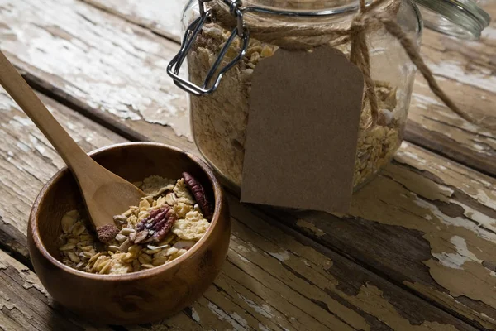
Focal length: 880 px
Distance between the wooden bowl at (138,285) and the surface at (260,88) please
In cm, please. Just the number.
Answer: 12.2
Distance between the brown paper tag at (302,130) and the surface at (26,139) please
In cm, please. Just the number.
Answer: 22.3
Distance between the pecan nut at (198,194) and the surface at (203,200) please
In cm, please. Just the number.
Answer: 0.5
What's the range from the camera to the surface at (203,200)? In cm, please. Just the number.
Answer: 50.7
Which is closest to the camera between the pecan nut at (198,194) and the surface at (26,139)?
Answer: pecan nut at (198,194)
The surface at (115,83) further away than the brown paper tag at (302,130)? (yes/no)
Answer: Yes.
